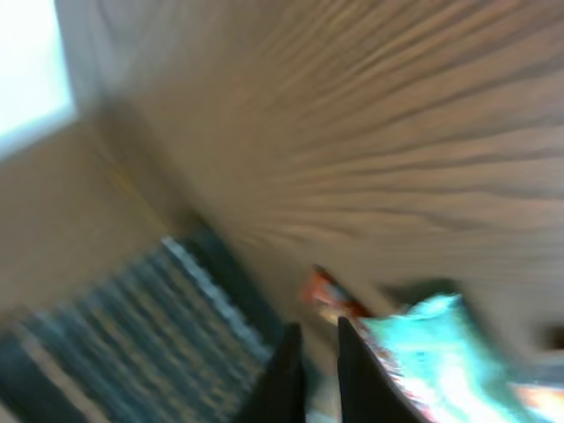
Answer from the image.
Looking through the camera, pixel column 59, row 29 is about 47.8 centimetres away.
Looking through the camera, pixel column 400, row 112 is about 16.3 centimetres away.
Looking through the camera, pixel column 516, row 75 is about 11.7 centimetres away.
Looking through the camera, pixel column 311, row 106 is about 20.6 centimetres away.
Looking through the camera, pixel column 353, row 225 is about 25.1 centimetres away.
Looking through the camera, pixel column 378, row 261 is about 25.5 centimetres away.
